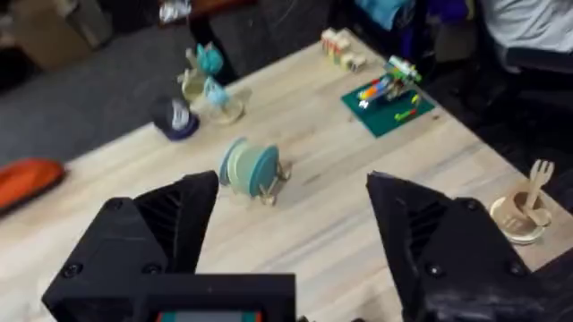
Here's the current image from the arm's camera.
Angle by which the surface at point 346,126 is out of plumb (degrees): 90
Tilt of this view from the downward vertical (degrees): 38
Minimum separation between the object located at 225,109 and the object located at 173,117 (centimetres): 2.9
